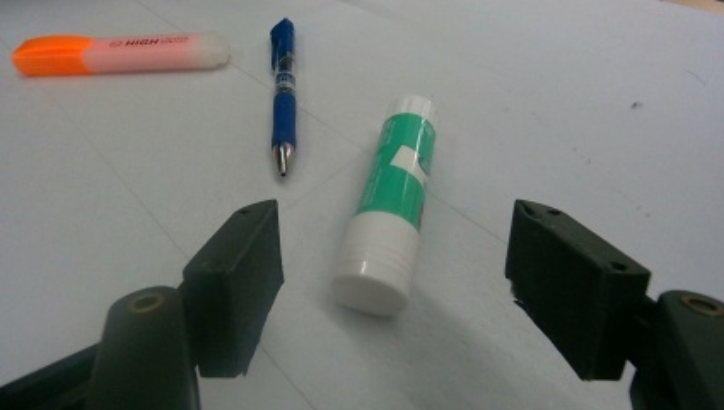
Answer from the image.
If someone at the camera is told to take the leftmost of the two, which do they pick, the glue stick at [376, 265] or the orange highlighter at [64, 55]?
the orange highlighter
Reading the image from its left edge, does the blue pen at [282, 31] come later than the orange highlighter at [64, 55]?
yes
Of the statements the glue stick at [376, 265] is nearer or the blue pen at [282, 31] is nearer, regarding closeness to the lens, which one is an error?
the blue pen is nearer
